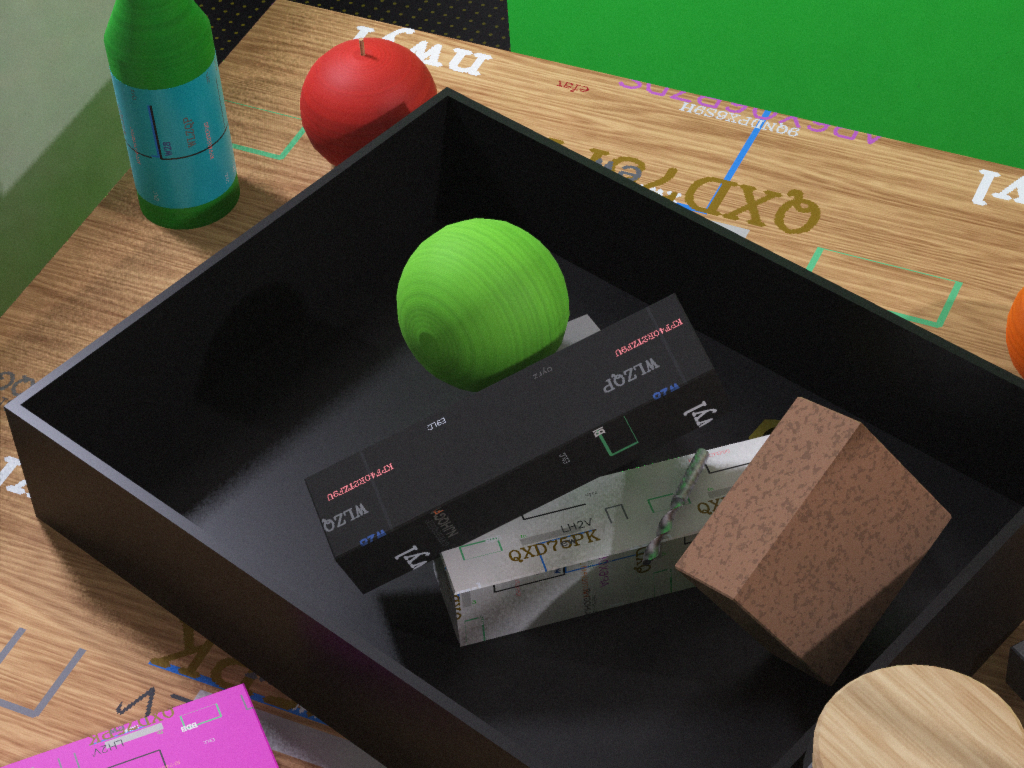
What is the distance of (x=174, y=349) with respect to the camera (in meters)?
1.17

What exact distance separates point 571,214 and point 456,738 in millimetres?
353

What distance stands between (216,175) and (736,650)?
408mm

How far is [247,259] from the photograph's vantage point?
3.869 feet

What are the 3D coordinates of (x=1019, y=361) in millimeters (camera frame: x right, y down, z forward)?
(242, -11, 1146)

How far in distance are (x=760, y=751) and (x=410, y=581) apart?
0.18 m

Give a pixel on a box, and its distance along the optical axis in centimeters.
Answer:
[814,539], 100.1 centimeters

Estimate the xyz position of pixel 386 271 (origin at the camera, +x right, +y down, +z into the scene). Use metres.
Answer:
(-0.066, -0.059, 1.259)

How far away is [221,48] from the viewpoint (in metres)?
2.56

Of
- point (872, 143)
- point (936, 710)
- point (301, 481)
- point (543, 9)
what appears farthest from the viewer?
point (543, 9)

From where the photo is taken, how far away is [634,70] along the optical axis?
1803mm

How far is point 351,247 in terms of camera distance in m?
1.24

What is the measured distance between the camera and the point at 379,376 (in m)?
1.20

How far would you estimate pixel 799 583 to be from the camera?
100.3 cm

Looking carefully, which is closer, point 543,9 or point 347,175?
point 347,175

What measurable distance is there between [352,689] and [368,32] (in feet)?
1.73

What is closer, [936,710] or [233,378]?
[936,710]

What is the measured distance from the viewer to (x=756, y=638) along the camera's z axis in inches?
41.28
